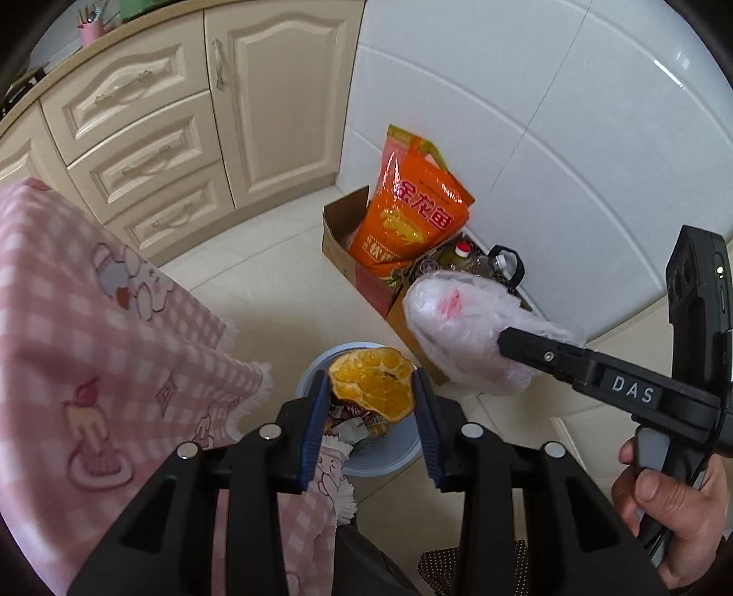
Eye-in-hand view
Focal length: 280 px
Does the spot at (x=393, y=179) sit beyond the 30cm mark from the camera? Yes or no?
Yes.
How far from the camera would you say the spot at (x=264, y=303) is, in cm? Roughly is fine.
81cm.
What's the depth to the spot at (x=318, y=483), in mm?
208mm.
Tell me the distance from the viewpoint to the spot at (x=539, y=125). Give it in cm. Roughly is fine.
36cm.
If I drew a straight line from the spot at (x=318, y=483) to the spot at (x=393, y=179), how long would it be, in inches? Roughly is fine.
26in.
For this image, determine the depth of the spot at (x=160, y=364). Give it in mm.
130mm.
